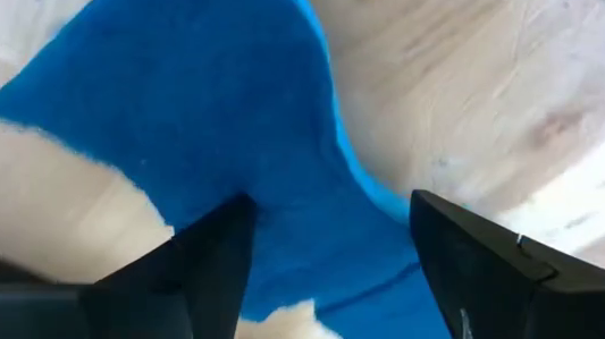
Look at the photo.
What's the distance to the blue sponge at (215,146) from the camera position? I need it in mm.
=> 106
tell me up or down in the wrist image to point at the blue sponge at (215,146)
=> up
Lateral offset direction of the blue sponge at (215,146) relative to the TCP: left or right?
=> left
